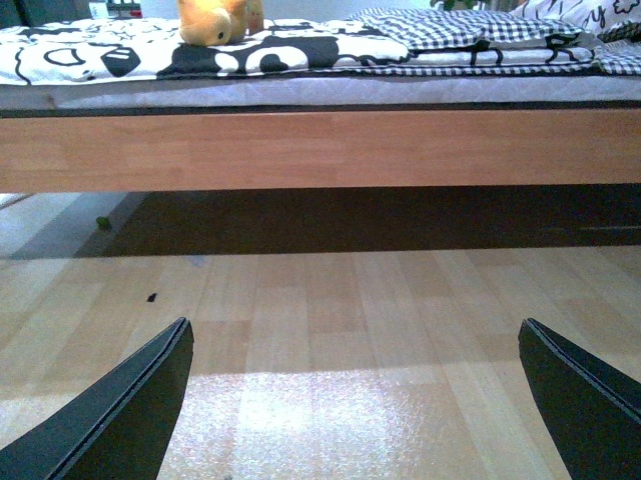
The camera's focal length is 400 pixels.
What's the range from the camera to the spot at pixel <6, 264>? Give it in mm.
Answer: 1060 millimetres
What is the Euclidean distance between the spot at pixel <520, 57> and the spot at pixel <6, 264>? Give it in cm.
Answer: 135.9 centimetres
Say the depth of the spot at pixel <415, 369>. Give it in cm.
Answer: 77.3 centimetres
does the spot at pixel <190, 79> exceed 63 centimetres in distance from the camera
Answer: yes
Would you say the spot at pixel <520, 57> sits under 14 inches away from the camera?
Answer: no
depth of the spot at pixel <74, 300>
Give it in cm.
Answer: 94.5 centimetres
